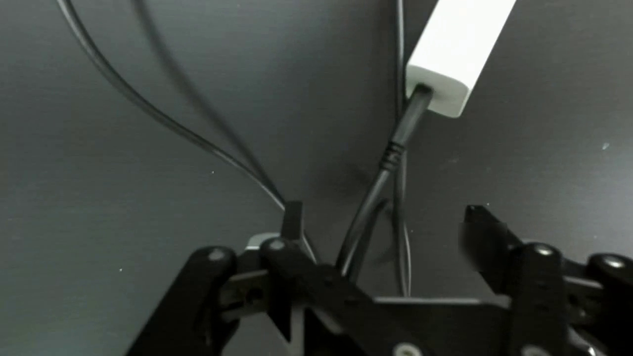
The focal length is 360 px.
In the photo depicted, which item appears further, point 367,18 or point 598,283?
point 367,18

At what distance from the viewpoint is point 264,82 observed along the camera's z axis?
19.5 cm

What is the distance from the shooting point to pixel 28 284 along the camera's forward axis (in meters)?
0.30

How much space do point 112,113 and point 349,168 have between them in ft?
0.47

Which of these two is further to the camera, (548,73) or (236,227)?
(236,227)

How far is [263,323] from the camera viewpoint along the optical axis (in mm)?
307

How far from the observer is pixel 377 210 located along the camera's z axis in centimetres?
23.2

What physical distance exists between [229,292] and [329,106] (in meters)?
0.12

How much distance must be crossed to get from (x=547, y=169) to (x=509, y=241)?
0.11 m

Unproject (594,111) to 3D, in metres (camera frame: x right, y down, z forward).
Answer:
(0.144, -0.035, 0.190)

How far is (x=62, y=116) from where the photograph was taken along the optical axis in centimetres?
21.5

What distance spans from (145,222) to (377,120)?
0.18 metres

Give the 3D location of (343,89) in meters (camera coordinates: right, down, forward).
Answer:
(0.014, -0.048, 0.194)

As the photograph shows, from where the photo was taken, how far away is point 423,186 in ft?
0.73

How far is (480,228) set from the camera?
14.4 cm

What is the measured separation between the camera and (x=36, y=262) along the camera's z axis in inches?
11.21

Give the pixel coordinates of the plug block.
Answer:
(457, 55)

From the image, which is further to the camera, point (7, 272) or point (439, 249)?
point (7, 272)
